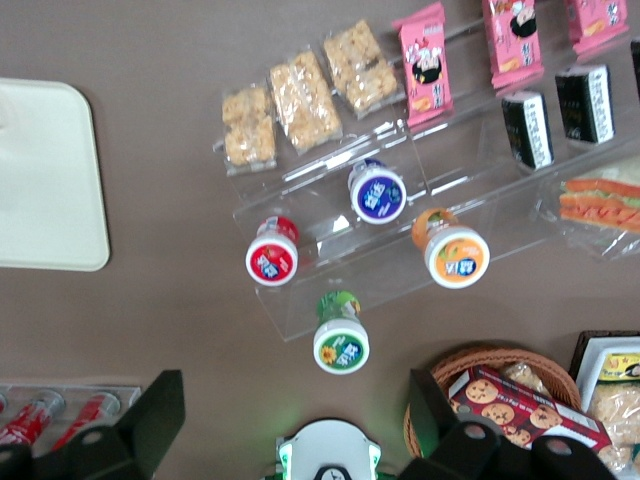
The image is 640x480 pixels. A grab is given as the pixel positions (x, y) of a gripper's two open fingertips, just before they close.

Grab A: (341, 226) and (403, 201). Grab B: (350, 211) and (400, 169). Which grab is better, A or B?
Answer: B

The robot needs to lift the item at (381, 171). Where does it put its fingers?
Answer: [[344, 209], [405, 171]]

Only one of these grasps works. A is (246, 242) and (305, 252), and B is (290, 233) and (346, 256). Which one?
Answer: A

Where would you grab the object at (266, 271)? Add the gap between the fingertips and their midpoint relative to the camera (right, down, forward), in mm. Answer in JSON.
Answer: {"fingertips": [[242, 243], [307, 261]], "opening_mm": 76, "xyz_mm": [-56, 13, 438]}

